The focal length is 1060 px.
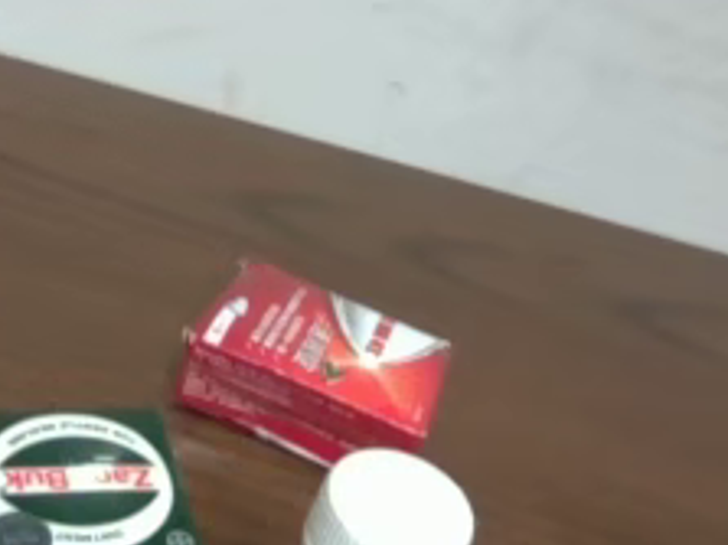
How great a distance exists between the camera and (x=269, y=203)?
0.531 meters

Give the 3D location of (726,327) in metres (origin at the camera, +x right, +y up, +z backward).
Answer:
(0.180, -0.029, -0.565)

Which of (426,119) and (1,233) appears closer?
(1,233)

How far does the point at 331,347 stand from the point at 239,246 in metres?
0.129

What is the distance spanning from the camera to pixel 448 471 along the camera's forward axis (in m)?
0.395

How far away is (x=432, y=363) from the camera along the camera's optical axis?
1.274 ft

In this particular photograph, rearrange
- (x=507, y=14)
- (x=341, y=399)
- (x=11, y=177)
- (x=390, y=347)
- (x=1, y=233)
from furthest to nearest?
(x=507, y=14)
(x=11, y=177)
(x=1, y=233)
(x=390, y=347)
(x=341, y=399)

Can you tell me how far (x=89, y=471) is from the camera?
0.298m

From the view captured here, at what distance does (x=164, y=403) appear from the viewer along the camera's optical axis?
378mm

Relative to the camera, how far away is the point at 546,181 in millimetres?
613

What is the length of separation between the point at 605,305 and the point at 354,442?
0.741 feet

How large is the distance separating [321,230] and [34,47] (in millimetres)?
202

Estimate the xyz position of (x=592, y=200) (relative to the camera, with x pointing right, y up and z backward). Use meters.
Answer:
(0.124, 0.039, -0.618)

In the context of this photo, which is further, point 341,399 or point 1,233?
point 1,233

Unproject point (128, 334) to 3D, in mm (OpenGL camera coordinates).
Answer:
(-93, -24, -406)

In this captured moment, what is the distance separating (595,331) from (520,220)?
0.102 meters

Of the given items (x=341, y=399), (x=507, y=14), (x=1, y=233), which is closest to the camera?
(x=341, y=399)

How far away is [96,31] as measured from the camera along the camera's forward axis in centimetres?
57.5

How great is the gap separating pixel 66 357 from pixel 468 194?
293 millimetres

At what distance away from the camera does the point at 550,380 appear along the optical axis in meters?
0.470

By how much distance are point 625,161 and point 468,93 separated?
94mm

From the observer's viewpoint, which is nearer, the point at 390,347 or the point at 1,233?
the point at 390,347

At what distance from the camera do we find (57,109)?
553mm
